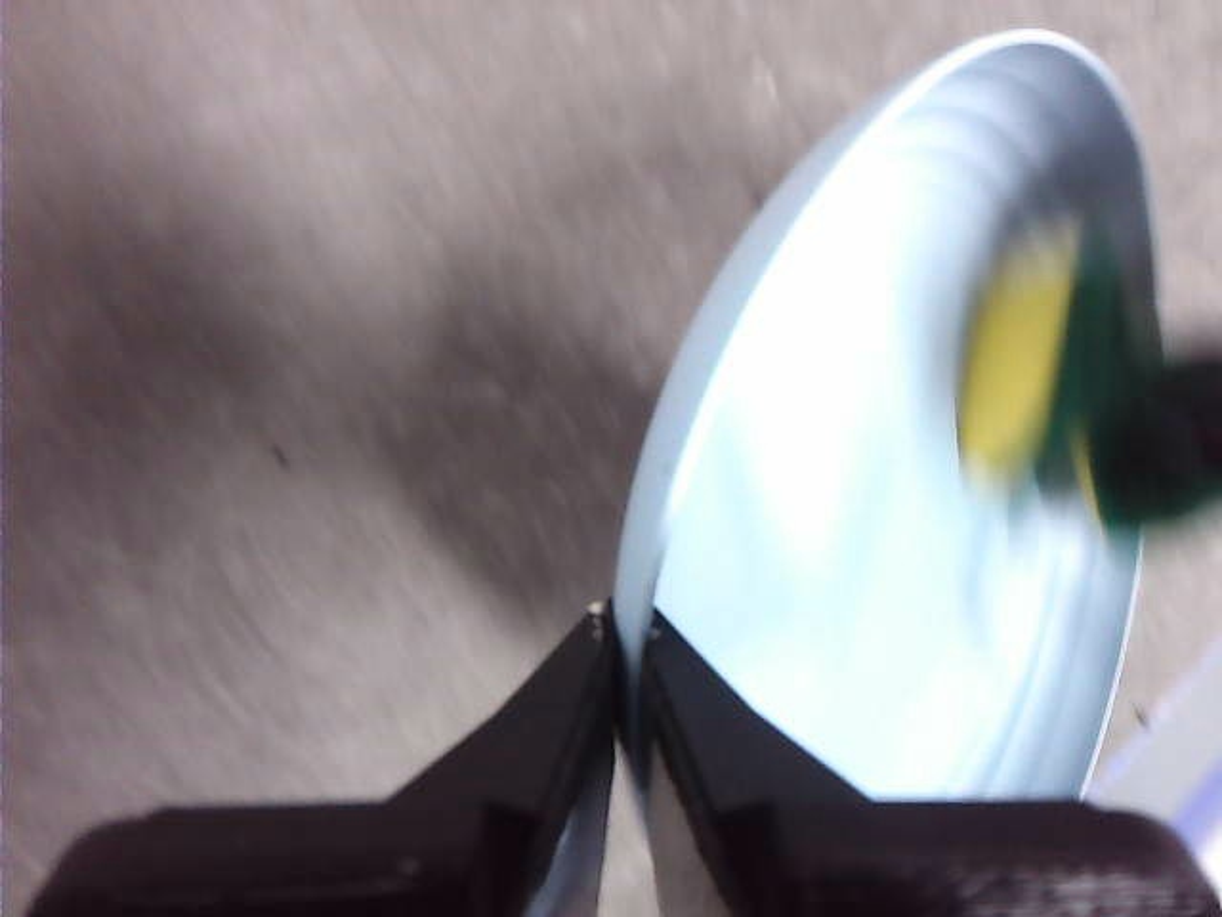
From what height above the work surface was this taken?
25.4 cm
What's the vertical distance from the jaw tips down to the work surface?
12.8 cm
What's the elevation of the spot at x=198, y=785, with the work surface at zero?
0.0 cm
